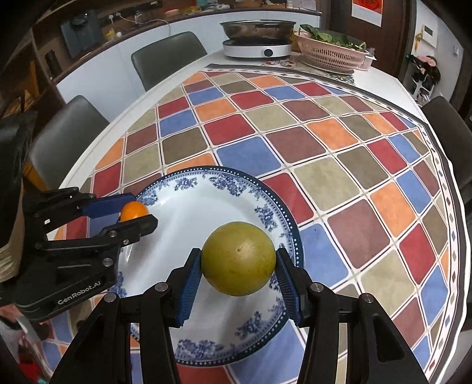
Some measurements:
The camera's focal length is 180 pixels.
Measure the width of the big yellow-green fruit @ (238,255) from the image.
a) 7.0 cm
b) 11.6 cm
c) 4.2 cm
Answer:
c
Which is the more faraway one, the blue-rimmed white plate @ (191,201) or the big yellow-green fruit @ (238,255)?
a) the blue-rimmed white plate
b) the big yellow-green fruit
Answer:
a
